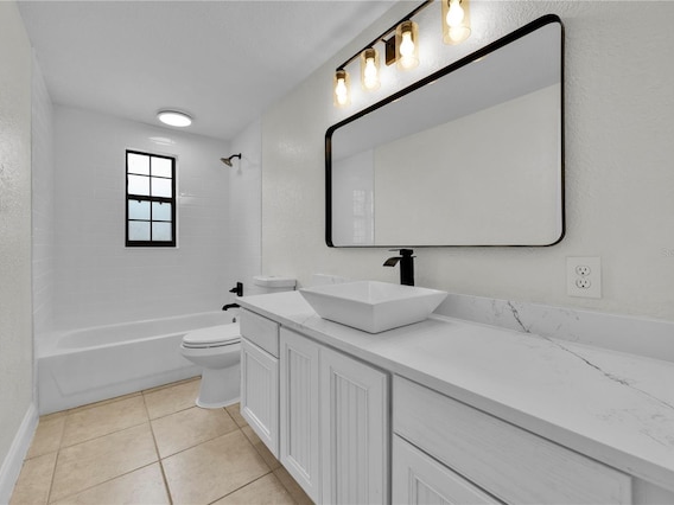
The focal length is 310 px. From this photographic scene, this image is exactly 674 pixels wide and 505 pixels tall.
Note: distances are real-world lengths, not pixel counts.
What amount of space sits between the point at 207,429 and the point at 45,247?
187cm

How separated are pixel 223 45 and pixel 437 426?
2215mm

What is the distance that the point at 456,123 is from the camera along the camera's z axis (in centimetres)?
131

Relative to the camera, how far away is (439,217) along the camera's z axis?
1.37 meters

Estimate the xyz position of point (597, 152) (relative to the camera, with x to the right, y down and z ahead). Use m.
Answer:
(0.78, -0.30, 0.96)

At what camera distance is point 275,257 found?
2.55 meters

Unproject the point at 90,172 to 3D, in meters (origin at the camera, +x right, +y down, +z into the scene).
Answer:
(-2.24, -0.73, 2.71)

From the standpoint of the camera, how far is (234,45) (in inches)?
73.0

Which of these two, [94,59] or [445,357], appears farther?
[94,59]

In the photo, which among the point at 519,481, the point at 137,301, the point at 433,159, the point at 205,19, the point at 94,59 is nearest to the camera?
the point at 519,481

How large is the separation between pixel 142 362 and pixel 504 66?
2.85 metres

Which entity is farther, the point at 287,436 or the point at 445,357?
the point at 287,436

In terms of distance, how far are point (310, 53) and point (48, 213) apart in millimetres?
2346

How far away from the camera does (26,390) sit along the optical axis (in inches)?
66.5

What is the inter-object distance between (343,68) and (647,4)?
131 centimetres

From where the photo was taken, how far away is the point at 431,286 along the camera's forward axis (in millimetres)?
1399

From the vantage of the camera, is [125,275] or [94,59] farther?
[125,275]

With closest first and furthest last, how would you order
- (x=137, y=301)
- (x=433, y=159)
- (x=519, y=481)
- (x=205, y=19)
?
(x=519, y=481)
(x=433, y=159)
(x=205, y=19)
(x=137, y=301)

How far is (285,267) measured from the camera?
7.94ft

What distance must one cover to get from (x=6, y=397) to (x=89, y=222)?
1834mm

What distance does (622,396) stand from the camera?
24.9 inches

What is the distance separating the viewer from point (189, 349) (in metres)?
2.02

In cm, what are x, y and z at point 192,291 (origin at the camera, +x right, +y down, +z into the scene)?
(-158, 42, 330)
